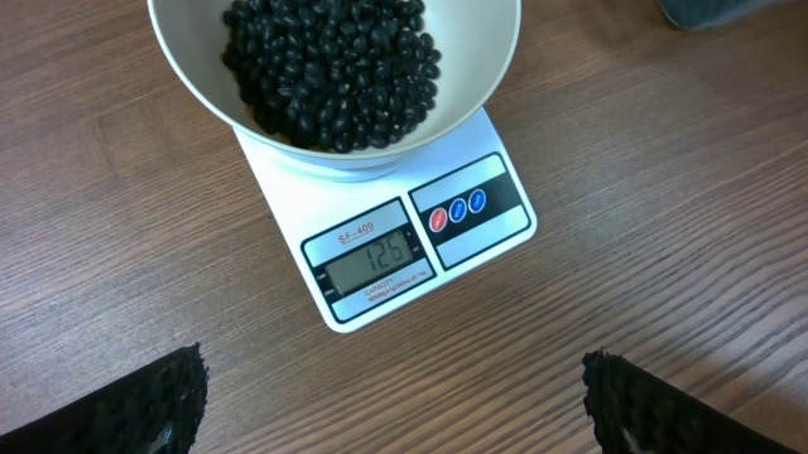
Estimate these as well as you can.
Should the TCP slide left or right to align with the bean-filled bowl at (344,80)? -> left
from the fingertips, is the display at (385,254) under 4.1 in away -> Nope
In the wrist cam, what up/down offset separates the end effector's pointing axis from the bean-filled bowl at (344,80)? Measure in inches. -> up: 1.8
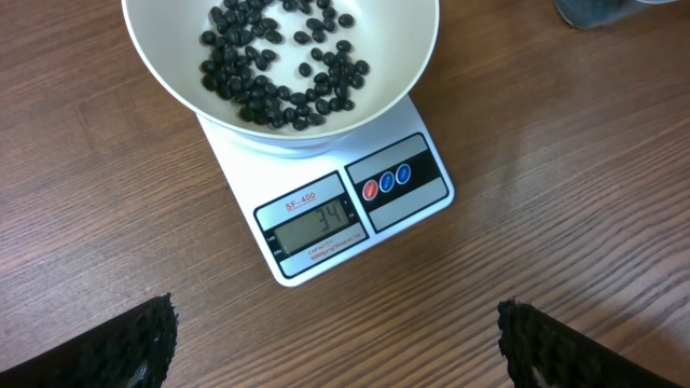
Should the TCP slide left or right to align with the bean-filled bowl at (288,69)? -> left
from the fingertips, is the display at (325,220) under 10 in away -> Yep
In the wrist cam, what up/down offset separates the end effector's pointing axis from the bean-filled bowl at (288,69)? Measure in inches. -> up: 1.7
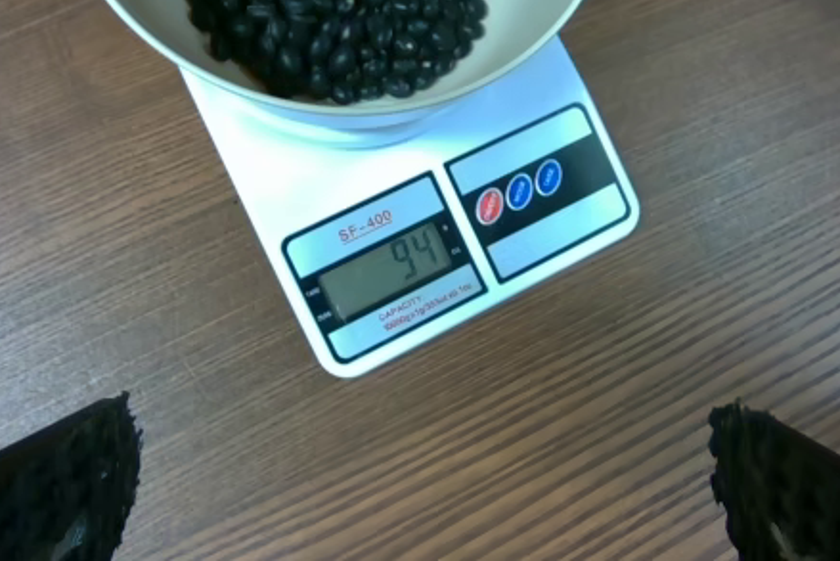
Should the TCP slide left or right to align with the display at (410,257)? -> left
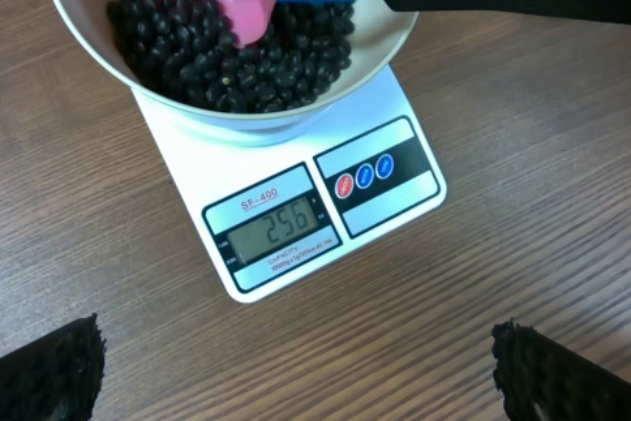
Should the TCP slide left or right to align with the display at (286,222)? -> left
